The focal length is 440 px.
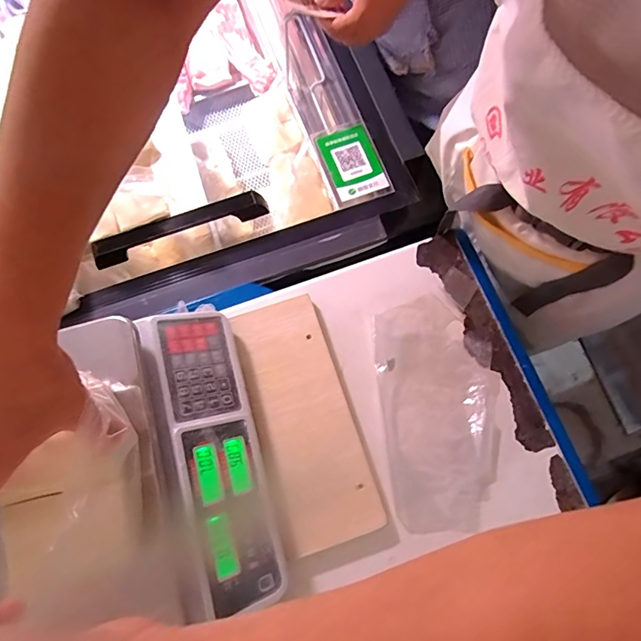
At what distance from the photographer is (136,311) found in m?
0.639

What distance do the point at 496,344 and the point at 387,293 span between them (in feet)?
0.525

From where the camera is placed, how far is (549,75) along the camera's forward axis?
229mm

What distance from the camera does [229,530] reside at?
1.482ft

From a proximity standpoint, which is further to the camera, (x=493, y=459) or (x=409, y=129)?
(x=409, y=129)

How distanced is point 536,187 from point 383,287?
0.266 meters

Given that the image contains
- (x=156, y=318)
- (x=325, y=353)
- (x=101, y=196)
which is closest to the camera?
(x=101, y=196)

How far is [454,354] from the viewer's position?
0.579 m

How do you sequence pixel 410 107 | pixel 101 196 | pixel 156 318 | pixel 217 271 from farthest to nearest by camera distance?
pixel 410 107 > pixel 217 271 > pixel 156 318 > pixel 101 196

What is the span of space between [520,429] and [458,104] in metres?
0.431

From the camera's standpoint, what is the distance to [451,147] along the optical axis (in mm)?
578

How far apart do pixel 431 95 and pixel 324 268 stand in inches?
16.26

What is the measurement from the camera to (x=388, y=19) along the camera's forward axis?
1.841 ft

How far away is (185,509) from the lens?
0.433 m

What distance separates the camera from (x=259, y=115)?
1154 mm

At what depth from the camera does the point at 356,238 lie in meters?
0.673

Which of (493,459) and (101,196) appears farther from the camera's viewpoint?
(493,459)

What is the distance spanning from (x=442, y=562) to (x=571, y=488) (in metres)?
0.419

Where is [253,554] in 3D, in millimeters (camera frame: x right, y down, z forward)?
(-70, 243, 456)

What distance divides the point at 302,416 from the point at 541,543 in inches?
13.82

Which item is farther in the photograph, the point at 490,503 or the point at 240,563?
the point at 490,503

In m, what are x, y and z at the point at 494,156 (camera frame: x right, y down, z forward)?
(0.177, -0.166, 0.446)

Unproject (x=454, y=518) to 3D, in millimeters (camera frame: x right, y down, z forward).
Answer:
(161, 238, 528)
